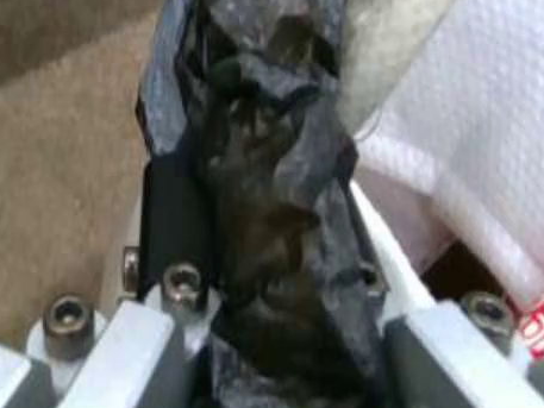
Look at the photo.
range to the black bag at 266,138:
92 mm
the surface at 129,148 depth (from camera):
490 mm
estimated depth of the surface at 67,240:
439 mm
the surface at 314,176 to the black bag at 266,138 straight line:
9 mm
